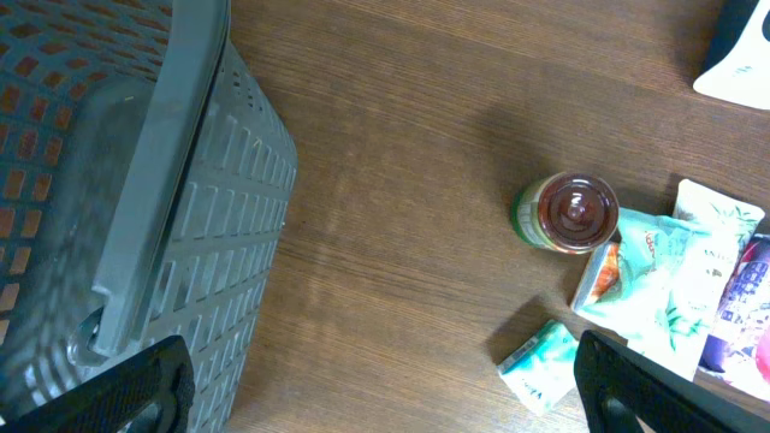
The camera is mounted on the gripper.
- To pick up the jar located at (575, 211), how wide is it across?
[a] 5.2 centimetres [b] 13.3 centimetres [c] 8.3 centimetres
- [c]
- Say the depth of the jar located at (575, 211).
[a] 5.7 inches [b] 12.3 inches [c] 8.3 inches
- [b]
